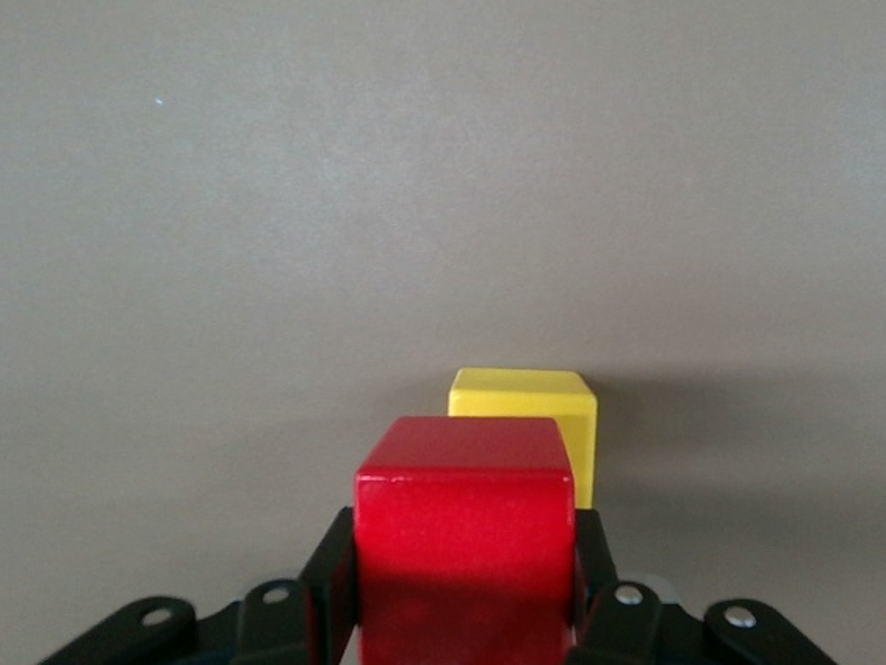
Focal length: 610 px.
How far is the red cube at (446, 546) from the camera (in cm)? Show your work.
True size ≈ 5.0 cm
Endpoints: (356, 546), (575, 546)
Size in pixels = 575 − 356 = 219 px
Distance = focal length × true size / size in pixels = 610 × 5.0 / 219 = 13.9 cm
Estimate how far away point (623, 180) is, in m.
0.244
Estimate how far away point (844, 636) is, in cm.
26.2
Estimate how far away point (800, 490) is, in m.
0.256
